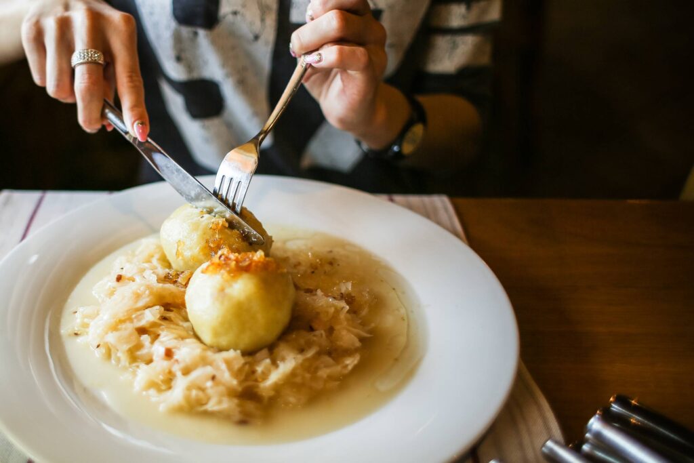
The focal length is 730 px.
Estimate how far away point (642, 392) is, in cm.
39.5
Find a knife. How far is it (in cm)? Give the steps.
Position in the image: (179, 177)
Edge pixels: (102, 110), (261, 243)
Apparent size = √((261 - 102)² + (243 - 110)²) = 207 px
Real size ≈ 12.6 cm
Depth = focal length × real size / apparent size = 730 × 12.6 / 207 = 44.4 cm
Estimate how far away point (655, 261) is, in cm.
49.5
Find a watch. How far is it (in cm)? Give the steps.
Position in the image: (404, 136)
Edge pixels: (379, 158), (425, 112)
Apparent size = √((425 - 379)² + (158 - 112)²) = 65 px
Real size ≈ 5.5 cm
Depth = focal length × real size / apparent size = 730 × 5.5 / 65 = 61.8 cm
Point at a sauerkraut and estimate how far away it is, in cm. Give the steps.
Position in the image: (209, 371)
Edge pixels: (74, 327), (358, 350)
Apparent size = √((358 - 74)² + (350 - 327)²) = 285 px
Real size ≈ 15.0 cm
Depth = focal length × real size / apparent size = 730 × 15.0 / 285 = 38.4 cm
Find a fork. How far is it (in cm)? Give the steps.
Position in the image: (250, 150)
Edge pixels: (222, 200), (305, 62)
Apparent size = √((305 - 222)² + (200 - 62)²) = 161 px
Real size ≈ 9.7 cm
Depth = focal length × real size / apparent size = 730 × 9.7 / 161 = 44.0 cm
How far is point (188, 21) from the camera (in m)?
0.616
